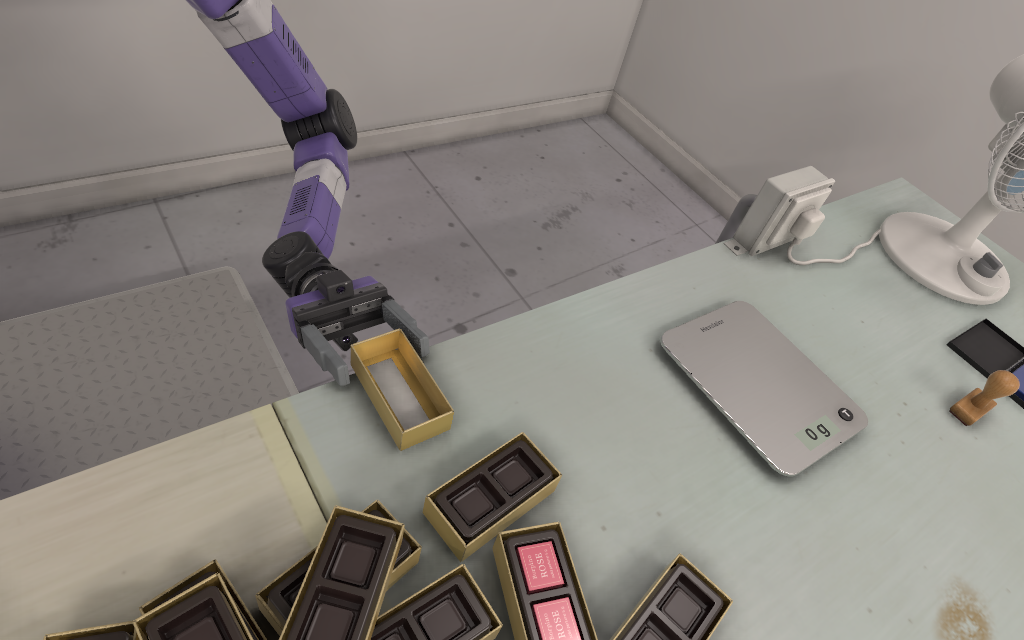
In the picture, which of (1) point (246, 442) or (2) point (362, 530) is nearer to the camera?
(2) point (362, 530)

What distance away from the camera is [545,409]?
708mm

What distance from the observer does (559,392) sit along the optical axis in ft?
2.388

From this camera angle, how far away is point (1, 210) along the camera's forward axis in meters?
1.658

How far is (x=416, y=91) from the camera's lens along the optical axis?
2.120 m

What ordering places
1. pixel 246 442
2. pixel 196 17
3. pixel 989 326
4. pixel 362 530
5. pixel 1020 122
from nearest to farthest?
pixel 362 530, pixel 246 442, pixel 1020 122, pixel 989 326, pixel 196 17

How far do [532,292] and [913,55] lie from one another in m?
1.195

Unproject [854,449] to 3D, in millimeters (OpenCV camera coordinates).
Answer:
(402, 152, 756)

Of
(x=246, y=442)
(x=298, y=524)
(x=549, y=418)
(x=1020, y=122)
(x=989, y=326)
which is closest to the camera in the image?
(x=298, y=524)

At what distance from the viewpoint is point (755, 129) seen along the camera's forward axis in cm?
215.9

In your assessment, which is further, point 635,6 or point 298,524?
point 635,6

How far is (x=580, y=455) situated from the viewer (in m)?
0.678

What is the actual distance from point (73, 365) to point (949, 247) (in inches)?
62.09

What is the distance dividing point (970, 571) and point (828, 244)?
523 mm

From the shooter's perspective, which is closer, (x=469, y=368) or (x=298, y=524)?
(x=298, y=524)

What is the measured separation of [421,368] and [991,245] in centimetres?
105.0

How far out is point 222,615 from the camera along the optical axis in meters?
0.454

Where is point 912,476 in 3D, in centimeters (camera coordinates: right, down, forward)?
(46.4, 18.1, 74.5)

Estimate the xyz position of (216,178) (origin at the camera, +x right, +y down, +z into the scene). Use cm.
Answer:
(-88.6, -42.4, 192.9)

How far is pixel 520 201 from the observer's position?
2.189 m

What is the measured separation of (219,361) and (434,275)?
70.2 centimetres

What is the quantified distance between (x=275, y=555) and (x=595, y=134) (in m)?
2.297

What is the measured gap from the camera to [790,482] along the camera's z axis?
70.7cm
